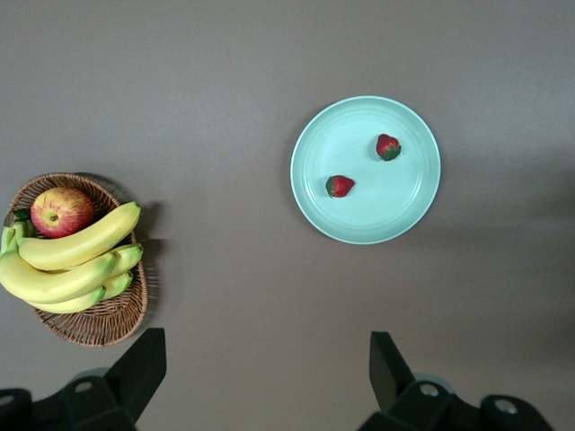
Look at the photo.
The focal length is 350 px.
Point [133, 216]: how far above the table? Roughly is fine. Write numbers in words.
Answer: six centimetres
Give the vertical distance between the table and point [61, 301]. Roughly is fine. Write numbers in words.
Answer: ten centimetres
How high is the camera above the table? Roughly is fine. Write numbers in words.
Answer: fifty centimetres
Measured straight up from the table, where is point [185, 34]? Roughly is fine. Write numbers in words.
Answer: zero centimetres
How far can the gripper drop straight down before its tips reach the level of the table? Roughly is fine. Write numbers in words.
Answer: thirty-six centimetres
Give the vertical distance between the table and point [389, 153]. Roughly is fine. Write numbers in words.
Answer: three centimetres
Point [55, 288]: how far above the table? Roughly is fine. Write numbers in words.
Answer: eleven centimetres
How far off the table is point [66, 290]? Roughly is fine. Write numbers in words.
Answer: ten centimetres
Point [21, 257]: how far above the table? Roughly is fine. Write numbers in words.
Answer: eight centimetres
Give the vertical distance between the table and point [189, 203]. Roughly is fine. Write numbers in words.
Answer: zero centimetres
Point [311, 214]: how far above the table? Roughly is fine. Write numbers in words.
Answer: two centimetres
